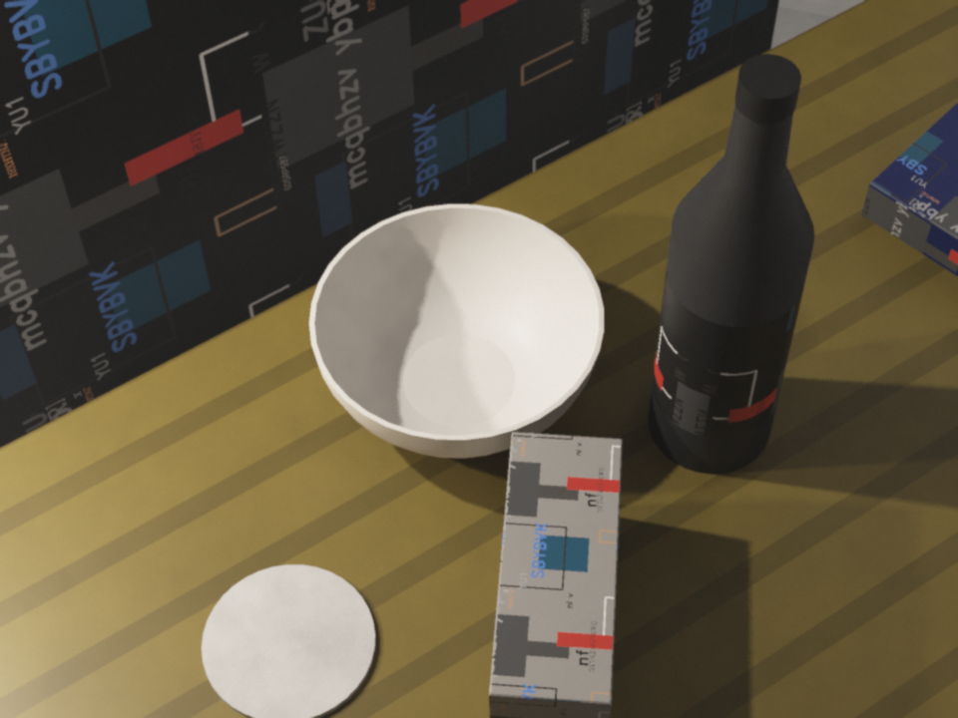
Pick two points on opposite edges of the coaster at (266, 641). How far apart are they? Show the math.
Actual size ≈ 9.8 cm
Endpoints: (203, 641), (374, 641)
Apparent size = 374 - 203 = 171 px
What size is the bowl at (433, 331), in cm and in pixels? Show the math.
Actual size ≈ 17.6 cm
Endpoints: (310, 331), (603, 331)
Apparent size = 603 - 310 = 293 px
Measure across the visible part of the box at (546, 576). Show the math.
Actual size ≈ 6.2 cm
Endpoints: (500, 574), (616, 580)
Apparent size = sqrt((616 - 500)^2 + (580 - 574)^2) = 116 px
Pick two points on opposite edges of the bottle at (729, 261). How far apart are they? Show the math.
Actual size ≈ 7.4 cm
Endpoints: (668, 253), (806, 273)
Apparent size = sqrt((806 - 668)^2 + (273 - 253)^2) = 139 px
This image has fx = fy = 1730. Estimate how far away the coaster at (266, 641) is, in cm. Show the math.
Depth = focal length * actual size / apparent size = 1730 * 9.8 / 171 = 99.1 cm
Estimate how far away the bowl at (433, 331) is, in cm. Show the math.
Depth = focal length * actual size / apparent size = 1730 * 17.6 / 293 = 103.9 cm
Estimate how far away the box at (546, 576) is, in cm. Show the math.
Depth = focal length * actual size / apparent size = 1730 * 6.2 / 116 = 92.5 cm
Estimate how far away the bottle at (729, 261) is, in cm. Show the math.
Depth = focal length * actual size / apparent size = 1730 * 7.4 / 139 = 92.1 cm
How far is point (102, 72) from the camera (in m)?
1.25
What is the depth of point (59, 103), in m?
1.25
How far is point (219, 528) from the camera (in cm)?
103.6
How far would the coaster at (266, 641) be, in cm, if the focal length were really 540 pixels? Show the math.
Depth = focal length * actual size / apparent size = 540 * 9.8 / 171 = 30.9 cm
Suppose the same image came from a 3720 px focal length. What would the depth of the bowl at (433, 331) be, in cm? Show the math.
Depth = focal length * actual size / apparent size = 3720 * 17.6 / 293 = 223.5 cm
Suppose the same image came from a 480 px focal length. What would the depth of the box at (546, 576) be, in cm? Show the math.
Depth = focal length * actual size / apparent size = 480 * 6.2 / 116 = 25.7 cm
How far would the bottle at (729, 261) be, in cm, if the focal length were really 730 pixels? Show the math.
Depth = focal length * actual size / apparent size = 730 * 7.4 / 139 = 38.9 cm
